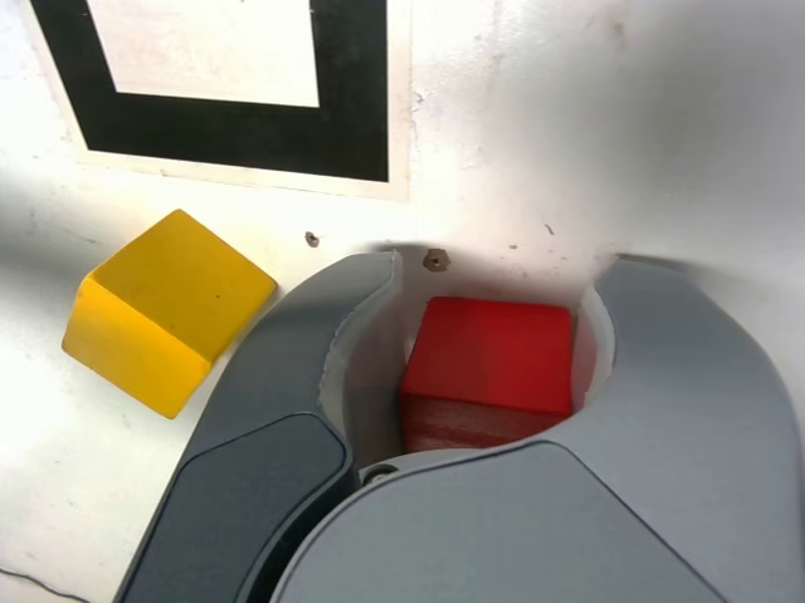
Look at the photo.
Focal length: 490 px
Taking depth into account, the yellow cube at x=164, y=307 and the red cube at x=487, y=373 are nine centimetres apart.
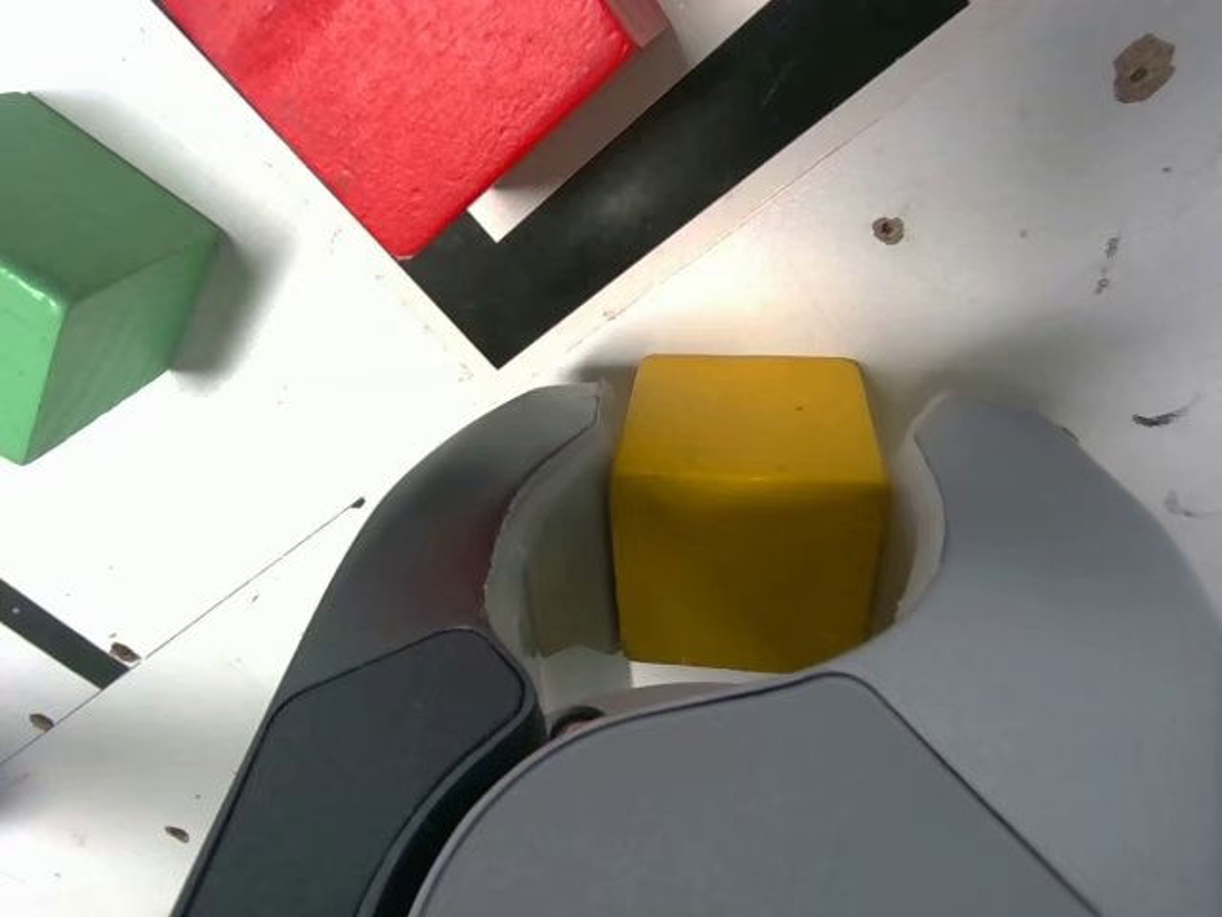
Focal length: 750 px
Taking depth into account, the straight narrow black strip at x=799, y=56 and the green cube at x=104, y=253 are twelve centimetres apart.
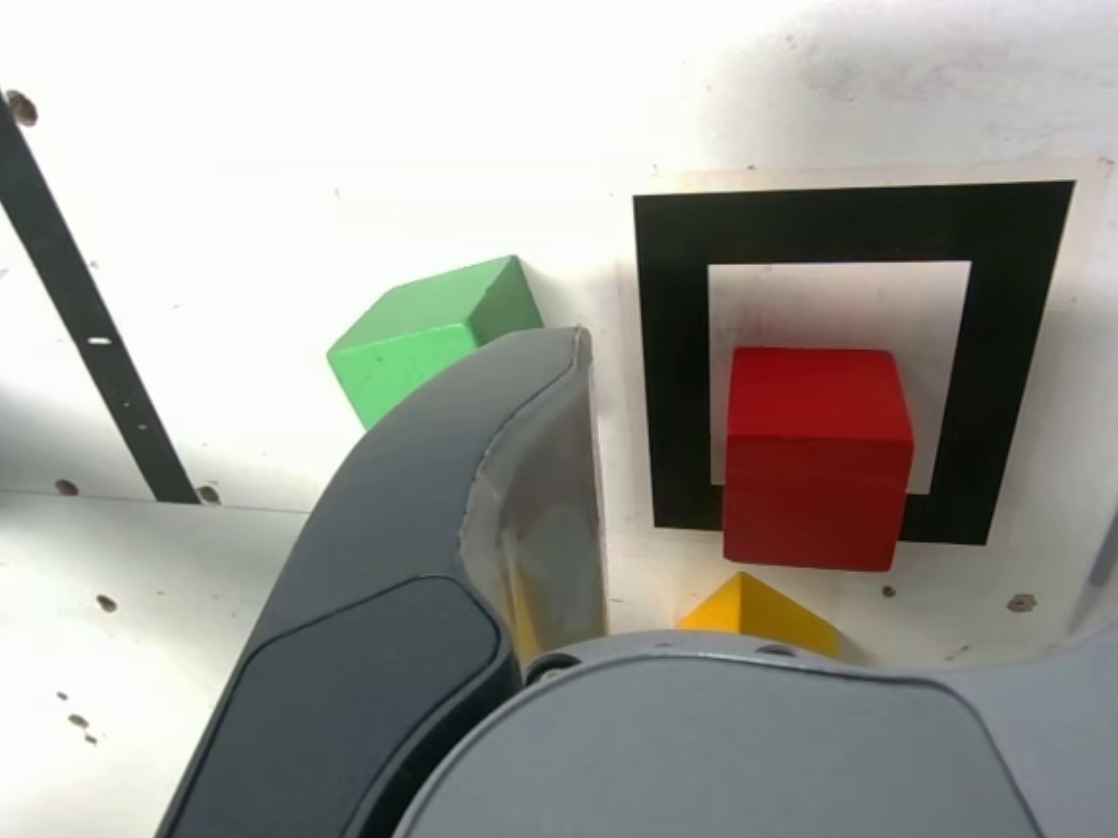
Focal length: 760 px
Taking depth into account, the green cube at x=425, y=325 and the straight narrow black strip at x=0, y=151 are fifteen centimetres apart.
